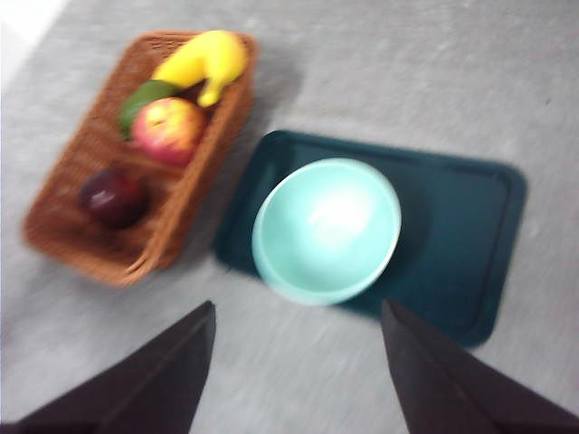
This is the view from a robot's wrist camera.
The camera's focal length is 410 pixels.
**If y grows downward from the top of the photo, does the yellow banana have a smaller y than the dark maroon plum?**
yes

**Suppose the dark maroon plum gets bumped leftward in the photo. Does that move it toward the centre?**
no

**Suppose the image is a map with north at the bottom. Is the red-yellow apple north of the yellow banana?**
yes

